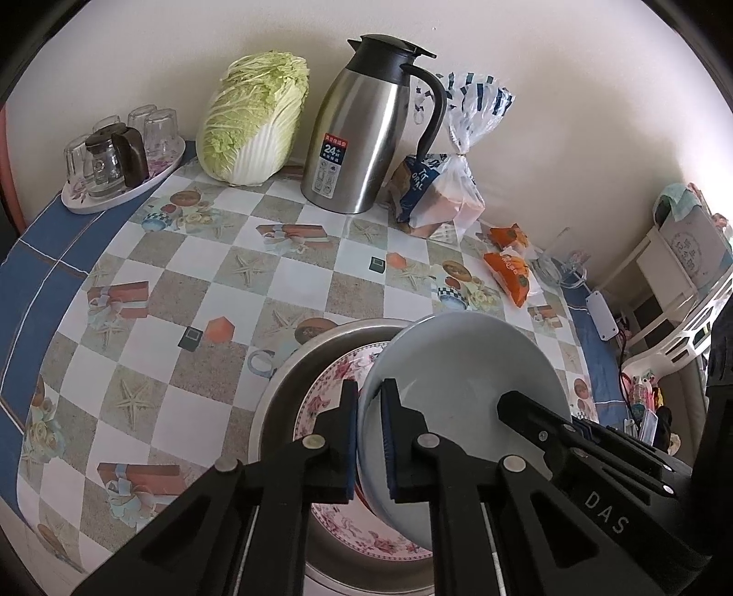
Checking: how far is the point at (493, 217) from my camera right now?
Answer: Approx. 552 mm
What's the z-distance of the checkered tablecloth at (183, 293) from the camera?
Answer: Approx. 261 mm
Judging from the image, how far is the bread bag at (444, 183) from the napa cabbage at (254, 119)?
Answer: Approx. 271 mm
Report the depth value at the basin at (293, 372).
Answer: Approx. 202 mm
